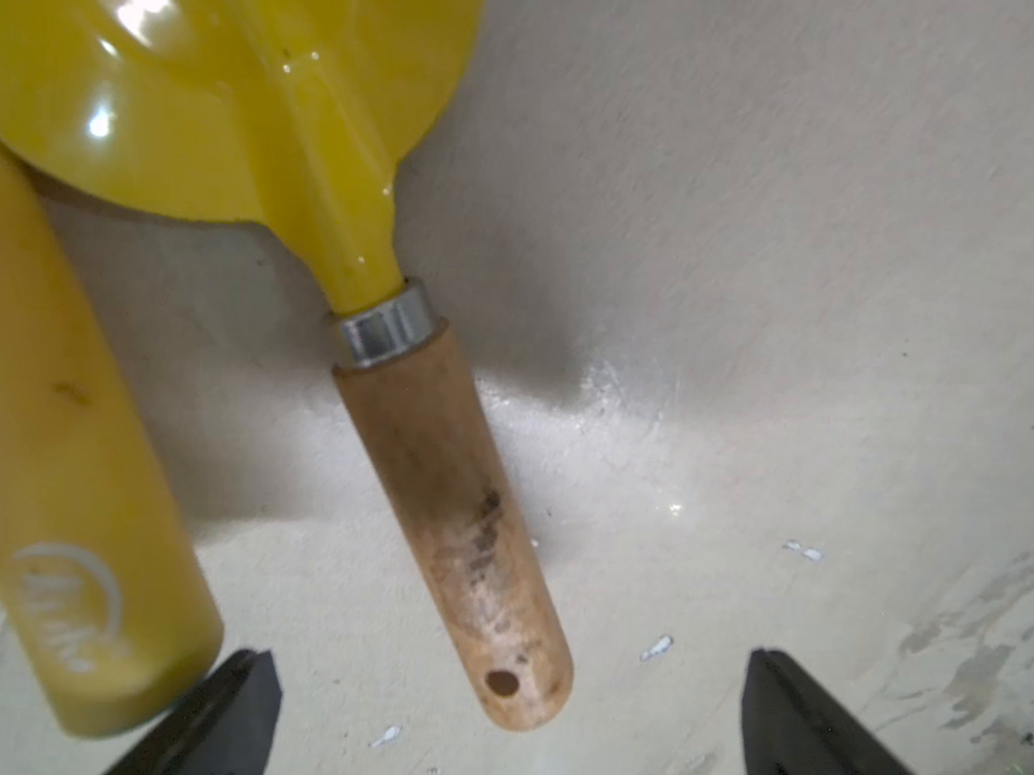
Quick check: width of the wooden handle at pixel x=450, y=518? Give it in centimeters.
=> about 2.0 cm
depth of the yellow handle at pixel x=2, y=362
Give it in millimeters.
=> about 70 mm
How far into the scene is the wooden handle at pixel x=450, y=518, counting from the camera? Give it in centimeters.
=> about 9.4 cm
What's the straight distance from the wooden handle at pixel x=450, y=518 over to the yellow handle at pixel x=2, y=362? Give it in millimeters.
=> about 63 mm
